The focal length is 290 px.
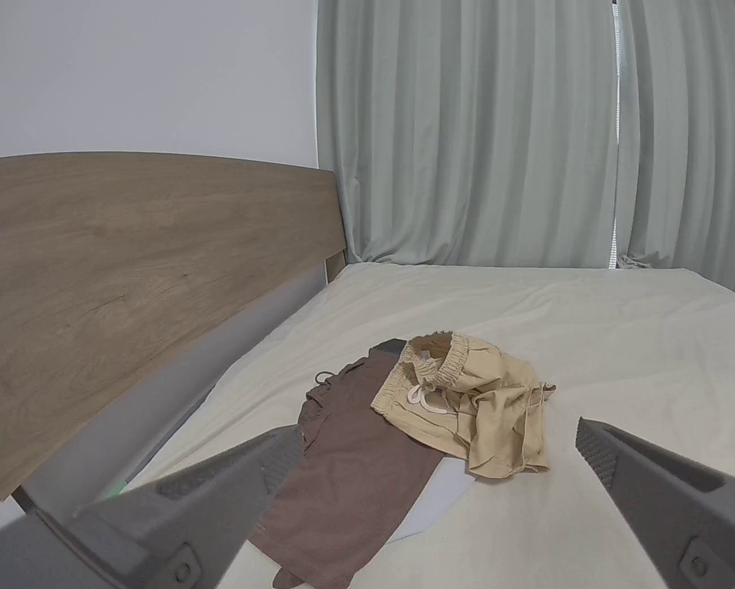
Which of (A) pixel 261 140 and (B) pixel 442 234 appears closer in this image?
(A) pixel 261 140

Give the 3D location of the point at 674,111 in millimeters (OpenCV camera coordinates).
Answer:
(1498, -947, 782)

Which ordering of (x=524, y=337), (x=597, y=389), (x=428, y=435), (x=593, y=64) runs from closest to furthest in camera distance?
(x=428, y=435) < (x=597, y=389) < (x=524, y=337) < (x=593, y=64)

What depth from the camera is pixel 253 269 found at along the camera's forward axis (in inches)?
32.07

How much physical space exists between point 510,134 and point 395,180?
60.7 cm

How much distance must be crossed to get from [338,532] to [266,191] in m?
0.877

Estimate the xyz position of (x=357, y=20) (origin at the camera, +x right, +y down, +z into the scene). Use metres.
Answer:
(-0.121, -1.313, 1.098)

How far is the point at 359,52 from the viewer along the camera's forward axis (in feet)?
3.821

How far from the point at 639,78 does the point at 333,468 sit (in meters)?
1.947

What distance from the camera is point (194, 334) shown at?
1.959 ft

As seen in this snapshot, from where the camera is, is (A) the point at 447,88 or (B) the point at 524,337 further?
(A) the point at 447,88

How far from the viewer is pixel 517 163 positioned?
1190mm

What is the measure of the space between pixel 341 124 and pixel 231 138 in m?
0.655

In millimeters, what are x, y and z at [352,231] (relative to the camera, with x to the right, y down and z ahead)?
(-80, -317, 1478)

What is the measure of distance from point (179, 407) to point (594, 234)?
1.778 meters

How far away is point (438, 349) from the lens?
52.9cm

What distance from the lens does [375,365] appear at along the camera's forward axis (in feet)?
1.803

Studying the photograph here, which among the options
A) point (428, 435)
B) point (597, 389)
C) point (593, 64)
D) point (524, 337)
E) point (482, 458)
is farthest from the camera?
point (593, 64)

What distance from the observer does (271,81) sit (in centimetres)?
95.2

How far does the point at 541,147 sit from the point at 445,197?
1.759 feet

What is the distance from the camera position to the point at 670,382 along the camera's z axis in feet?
1.286

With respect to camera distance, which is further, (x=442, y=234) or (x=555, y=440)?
(x=442, y=234)

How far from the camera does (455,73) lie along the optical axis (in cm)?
109.8
